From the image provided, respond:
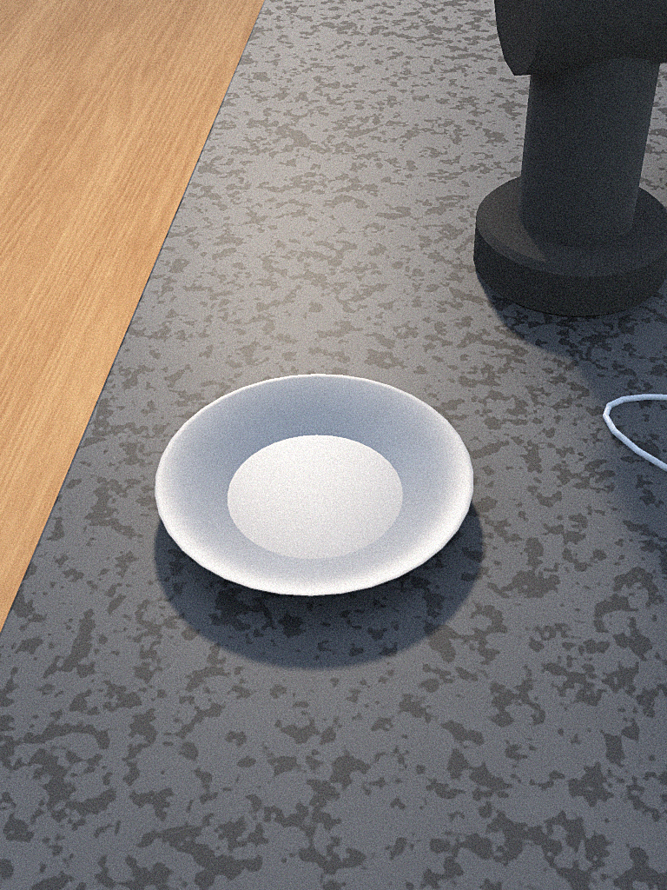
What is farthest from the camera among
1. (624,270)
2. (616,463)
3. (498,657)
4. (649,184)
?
(649,184)

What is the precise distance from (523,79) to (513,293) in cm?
30.6

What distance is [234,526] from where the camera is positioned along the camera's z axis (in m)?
0.559

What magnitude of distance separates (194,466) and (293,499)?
0.052m

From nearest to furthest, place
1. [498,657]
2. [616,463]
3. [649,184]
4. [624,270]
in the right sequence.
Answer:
[498,657] < [616,463] < [624,270] < [649,184]

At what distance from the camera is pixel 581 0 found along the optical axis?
1.864 ft

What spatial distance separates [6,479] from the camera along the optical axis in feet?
5.218

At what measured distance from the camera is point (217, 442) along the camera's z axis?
0.594 m

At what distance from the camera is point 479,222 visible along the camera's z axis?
27.69 inches

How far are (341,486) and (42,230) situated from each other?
1.614m

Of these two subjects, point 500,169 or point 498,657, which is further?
point 500,169

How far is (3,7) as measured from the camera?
2803 millimetres

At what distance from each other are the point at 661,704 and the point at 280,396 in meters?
0.247

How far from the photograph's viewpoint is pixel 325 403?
614 mm

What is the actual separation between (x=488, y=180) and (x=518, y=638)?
1.297ft

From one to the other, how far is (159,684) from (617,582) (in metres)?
0.210

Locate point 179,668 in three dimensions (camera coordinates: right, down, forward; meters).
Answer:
(-0.066, 0.096, 0.504)

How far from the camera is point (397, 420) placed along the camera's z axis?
60.2 cm

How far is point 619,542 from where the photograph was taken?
21.76 inches

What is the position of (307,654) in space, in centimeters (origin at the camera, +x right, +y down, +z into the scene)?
(-1.1, 9.1, 50.8)

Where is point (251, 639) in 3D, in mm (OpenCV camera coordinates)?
(-36, 85, 515)

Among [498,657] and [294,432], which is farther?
[294,432]

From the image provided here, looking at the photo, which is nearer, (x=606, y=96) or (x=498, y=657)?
(x=498, y=657)
